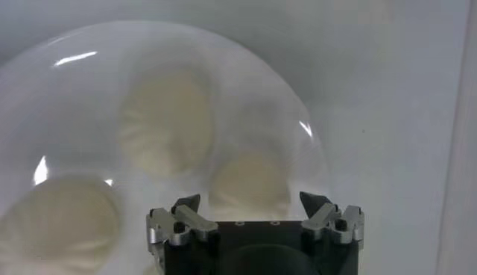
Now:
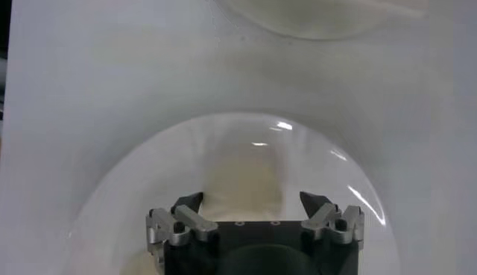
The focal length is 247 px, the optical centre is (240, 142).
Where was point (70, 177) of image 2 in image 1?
out of view
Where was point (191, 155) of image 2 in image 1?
[104, 72]
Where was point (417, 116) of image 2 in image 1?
[363, 54]
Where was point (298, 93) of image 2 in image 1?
[239, 13]
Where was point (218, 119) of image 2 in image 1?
[137, 29]
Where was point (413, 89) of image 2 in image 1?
[361, 23]
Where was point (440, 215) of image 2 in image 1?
[374, 155]
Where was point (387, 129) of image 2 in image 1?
[332, 64]
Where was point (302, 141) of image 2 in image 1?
[239, 65]
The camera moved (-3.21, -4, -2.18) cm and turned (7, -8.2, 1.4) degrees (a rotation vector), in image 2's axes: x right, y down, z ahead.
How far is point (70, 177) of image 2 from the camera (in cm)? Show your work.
Match in image 1: out of view, so can't triangulate
Estimated depth ≈ 23.0 cm
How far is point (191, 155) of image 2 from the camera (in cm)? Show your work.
Match in image 1: (104, 72)
Lens distortion: small
With the camera's turn undone = (104, 72) rotated by (-7, 8.2, -1.4) degrees = (149, 110)
Shift in y = 110 − 155 = -45 px
Pixels from centre = 110 − 142 = -32 px
Depth = (focal length × move down − pixels from centre × move ahead) ÷ shift = (247 × (-4) − (-32) × (-2.18)) ÷ (-45) = (-988 − 69.76) ÷ (-45) = -1057.76 ÷ (-45) = 23.5 cm
